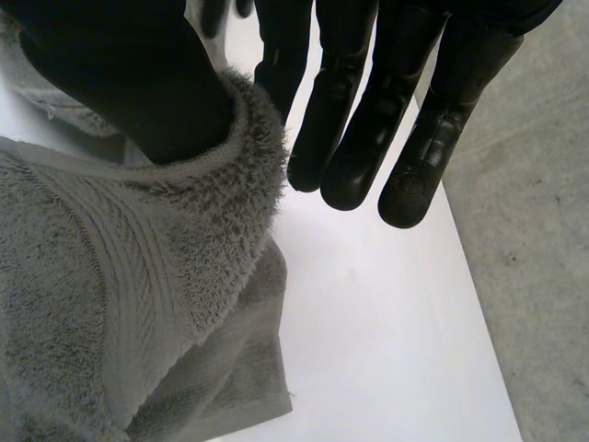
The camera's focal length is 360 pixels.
Operator: Does the spot at (315, 409) or the spot at (455, 266) sit farther from the camera?
Robot: The spot at (455, 266).
Operator: depth from camera for the spot at (440, 242)
Roughly is fine.
Robot: Roughly 62 centimeters.
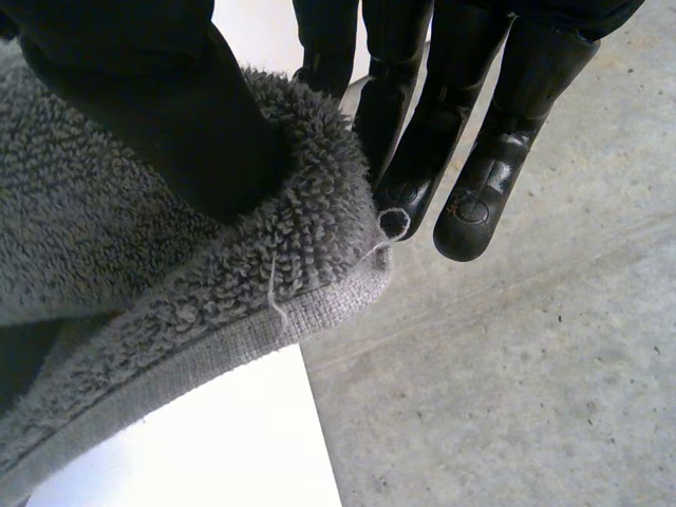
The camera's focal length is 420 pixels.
Operator: Does the spot at (182, 490) or the spot at (404, 382) sit farther from the camera?
Robot: The spot at (404, 382).
Operator: depth from camera for the spot at (211, 405)
Roughly is fine.
Robot: Roughly 47 centimeters.
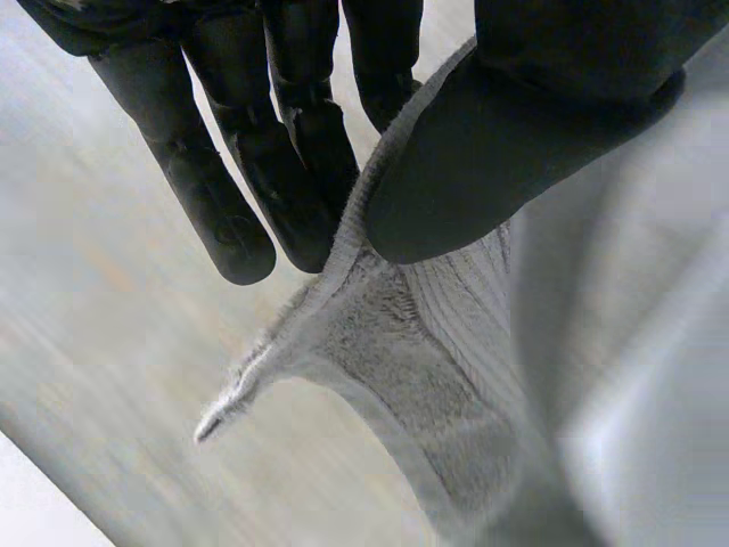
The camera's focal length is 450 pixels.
Operator: depth from camera for the spot at (547, 361)
Roughly is fine.
Robot: Roughly 59 centimeters.
